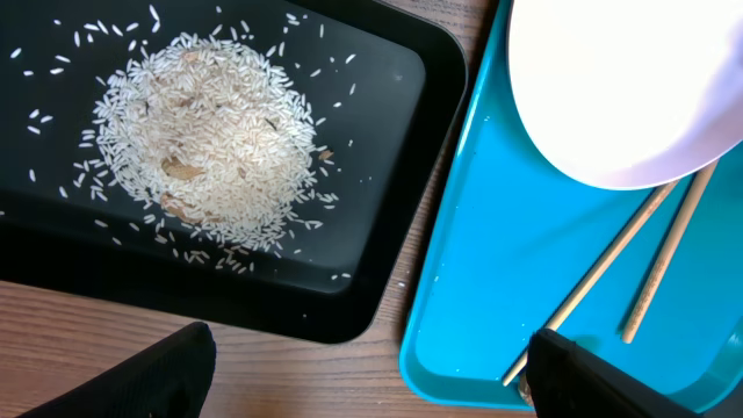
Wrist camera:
Q1. If the wooden stick at (702,175) were nudged away from the picture's centre line, which way would it travel, left or right?
A1. Right

Q2. Moving sideways, through which edge could the wooden stick at (702,175) leave the frame after the shorter trip: right or left?
A2. Right

